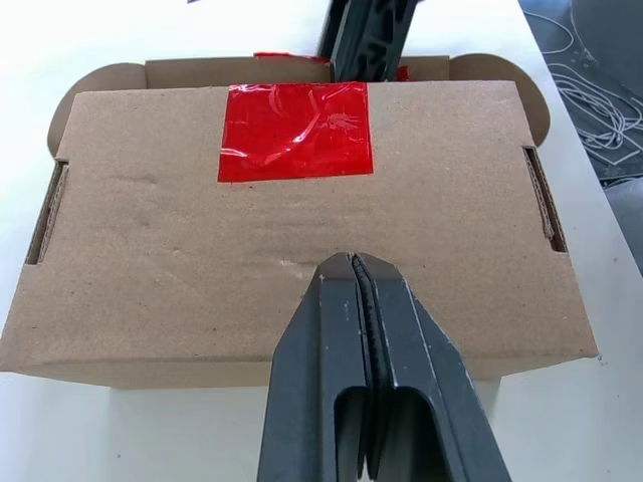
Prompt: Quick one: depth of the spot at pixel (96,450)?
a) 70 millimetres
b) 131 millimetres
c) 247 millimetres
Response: b

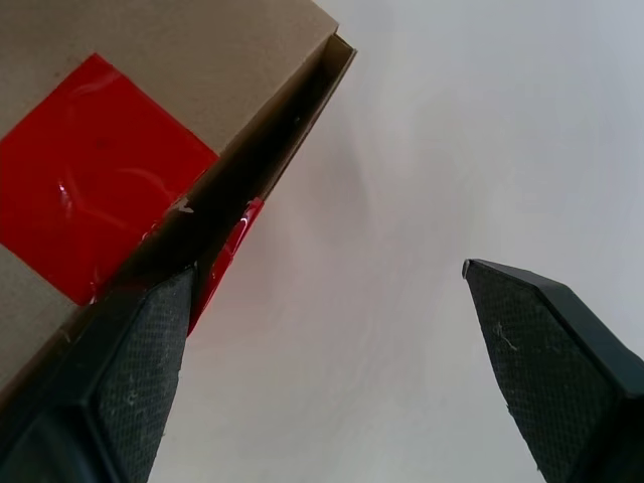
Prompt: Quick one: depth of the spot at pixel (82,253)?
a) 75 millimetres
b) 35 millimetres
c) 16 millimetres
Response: a

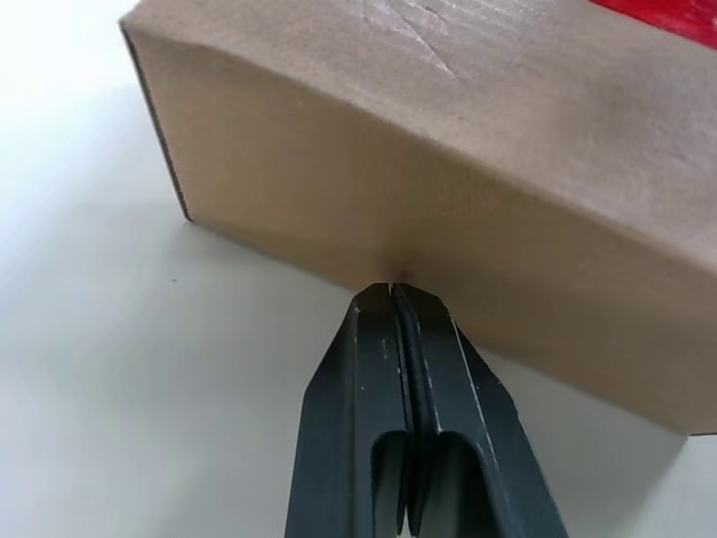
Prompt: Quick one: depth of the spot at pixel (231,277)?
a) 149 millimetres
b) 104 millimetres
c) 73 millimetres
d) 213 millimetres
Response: b

